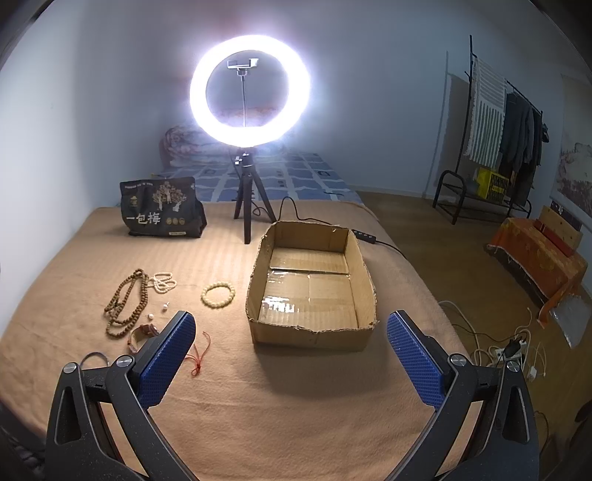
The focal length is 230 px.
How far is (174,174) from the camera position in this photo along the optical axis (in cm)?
105.3

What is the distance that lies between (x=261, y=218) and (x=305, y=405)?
19.65 inches

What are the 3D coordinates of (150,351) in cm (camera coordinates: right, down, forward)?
(-5.5, 4.1, 7.0)

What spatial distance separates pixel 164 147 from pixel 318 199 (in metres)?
0.976

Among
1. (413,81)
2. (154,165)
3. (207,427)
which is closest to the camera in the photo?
(207,427)

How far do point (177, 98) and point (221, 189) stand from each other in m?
0.986

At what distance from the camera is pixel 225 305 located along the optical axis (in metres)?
0.360

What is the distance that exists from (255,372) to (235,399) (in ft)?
0.152

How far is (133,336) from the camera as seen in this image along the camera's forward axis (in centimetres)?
27.4

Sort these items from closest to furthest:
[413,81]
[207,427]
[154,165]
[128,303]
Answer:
[207,427], [128,303], [154,165], [413,81]

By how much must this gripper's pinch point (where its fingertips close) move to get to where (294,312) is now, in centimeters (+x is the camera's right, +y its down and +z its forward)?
(0.4, 6.9, 22.3)

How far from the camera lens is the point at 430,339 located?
0.077m

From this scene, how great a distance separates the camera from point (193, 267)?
17.13 inches

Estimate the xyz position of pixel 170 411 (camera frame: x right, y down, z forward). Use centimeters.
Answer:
(-15.2, 20.7, 19.9)

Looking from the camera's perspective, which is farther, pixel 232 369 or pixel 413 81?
pixel 413 81

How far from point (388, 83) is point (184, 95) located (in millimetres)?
1587

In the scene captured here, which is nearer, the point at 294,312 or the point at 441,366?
the point at 441,366

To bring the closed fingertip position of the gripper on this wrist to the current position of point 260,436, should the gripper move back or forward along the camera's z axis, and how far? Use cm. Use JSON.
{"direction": "forward", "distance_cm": 6.3}

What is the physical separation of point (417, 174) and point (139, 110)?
2199 millimetres

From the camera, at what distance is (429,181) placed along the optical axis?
1.877 metres

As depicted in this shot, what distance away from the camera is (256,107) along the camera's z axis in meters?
0.420

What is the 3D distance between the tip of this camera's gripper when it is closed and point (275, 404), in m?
0.189

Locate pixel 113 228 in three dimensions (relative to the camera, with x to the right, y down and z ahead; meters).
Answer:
(-0.547, -0.055, 0.543)

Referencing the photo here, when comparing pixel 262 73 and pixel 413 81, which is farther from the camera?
pixel 413 81

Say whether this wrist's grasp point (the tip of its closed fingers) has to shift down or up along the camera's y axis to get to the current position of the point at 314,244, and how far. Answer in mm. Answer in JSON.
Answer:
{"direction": "up", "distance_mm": 39}

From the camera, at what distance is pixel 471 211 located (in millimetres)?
1755

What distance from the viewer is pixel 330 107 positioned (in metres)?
1.513
